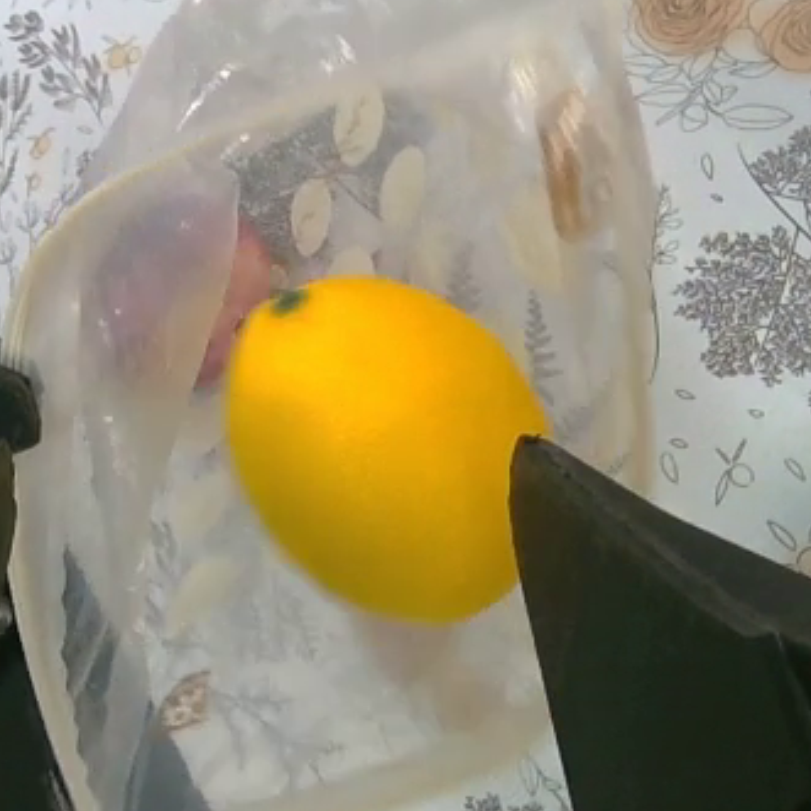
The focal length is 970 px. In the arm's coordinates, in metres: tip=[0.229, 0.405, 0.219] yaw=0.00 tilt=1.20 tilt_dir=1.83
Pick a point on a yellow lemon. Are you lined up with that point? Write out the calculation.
Yellow lemon: pixel (380, 407)
Spot straight below the gripper: (332, 475)
Gap right in the image ≈ 0.010 m
Gap up in the image ≈ 0.011 m
Image right, in the arm's axes = (cos(yaw), sin(yaw)) = (cos(0.00), sin(0.00)) = (1.000, 0.000)
Image up, in the arm's axes = (-sin(yaw), cos(yaw)) = (0.000, 1.000)
Move = gap right · image right + gap up · image up = 0.010 · (1.000, 0.000) + 0.011 · (0.000, 1.000) = (0.010, 0.011) m
New position = tip + move = (0.229, 0.405) + (0.010, 0.011) = (0.239, 0.416) m
Length of the move = √(0.010² + 0.011²) = 0.015 m
Lined up (within 0.02 m)? 0.015 < 0.02, so yes
